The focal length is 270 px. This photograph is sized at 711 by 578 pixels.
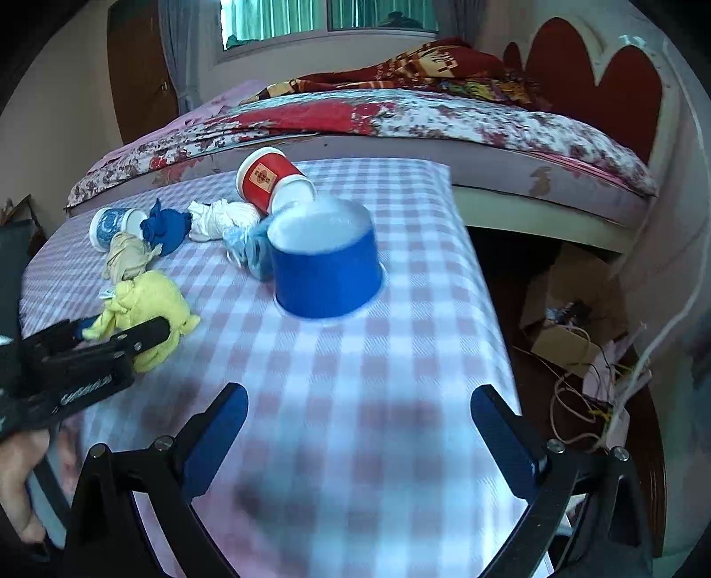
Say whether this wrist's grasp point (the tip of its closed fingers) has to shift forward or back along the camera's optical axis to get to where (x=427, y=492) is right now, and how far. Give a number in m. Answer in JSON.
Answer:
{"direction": "back", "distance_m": 0.025}

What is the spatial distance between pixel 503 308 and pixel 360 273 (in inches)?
28.26

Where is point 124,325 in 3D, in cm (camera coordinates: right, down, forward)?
(-16.5, 1.3, 14.1)

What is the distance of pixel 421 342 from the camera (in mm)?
162

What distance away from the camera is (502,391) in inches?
5.70

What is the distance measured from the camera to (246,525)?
0.308 feet

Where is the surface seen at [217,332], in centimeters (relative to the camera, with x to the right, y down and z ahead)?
(-10.1, 1.9, 17.8)

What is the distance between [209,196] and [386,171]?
27.2cm

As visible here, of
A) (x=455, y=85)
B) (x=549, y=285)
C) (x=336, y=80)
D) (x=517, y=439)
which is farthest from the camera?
(x=336, y=80)

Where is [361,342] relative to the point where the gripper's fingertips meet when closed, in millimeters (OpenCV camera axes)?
(2, -15, 37)

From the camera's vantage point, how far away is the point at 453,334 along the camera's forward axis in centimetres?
16.5

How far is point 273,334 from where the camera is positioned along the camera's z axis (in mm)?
174

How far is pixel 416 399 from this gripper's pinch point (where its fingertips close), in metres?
0.034

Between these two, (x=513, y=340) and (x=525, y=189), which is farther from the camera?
(x=513, y=340)

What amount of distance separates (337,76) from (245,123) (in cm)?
106.2

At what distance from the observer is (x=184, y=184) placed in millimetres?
423

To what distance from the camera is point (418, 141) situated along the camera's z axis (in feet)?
1.403

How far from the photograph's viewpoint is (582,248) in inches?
23.55

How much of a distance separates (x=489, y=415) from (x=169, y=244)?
32.6cm

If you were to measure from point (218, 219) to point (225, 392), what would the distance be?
0.679ft

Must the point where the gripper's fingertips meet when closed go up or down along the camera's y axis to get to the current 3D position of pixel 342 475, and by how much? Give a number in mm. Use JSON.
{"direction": "down", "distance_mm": 44}

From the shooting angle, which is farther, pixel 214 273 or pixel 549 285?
pixel 549 285

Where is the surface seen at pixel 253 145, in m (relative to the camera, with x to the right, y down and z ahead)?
(-0.207, -0.321, 0.448)

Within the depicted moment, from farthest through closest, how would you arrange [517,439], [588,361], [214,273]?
[588,361] → [214,273] → [517,439]

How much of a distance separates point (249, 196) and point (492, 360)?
27.0 cm

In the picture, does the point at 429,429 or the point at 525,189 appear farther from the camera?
the point at 525,189

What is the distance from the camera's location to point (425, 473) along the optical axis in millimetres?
111
